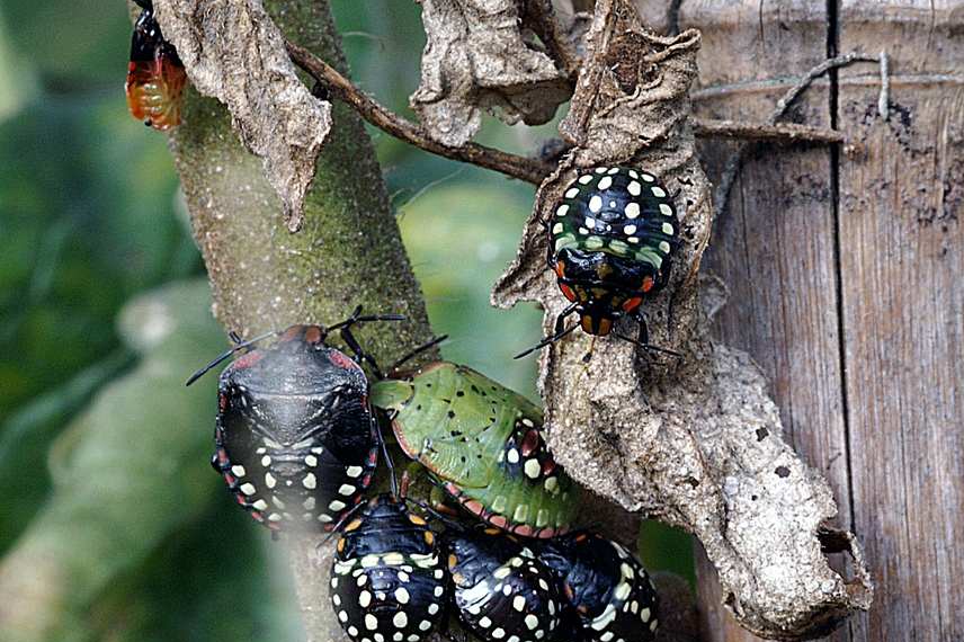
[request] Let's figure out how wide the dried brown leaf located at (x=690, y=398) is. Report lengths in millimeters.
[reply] 11 mm
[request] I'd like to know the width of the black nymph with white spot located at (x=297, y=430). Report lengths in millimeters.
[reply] 8 mm
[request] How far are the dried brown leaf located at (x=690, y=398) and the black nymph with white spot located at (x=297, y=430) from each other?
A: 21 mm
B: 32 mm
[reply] A
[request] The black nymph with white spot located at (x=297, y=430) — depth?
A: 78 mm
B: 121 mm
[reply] B
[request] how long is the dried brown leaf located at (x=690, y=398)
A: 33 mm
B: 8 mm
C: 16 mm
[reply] A
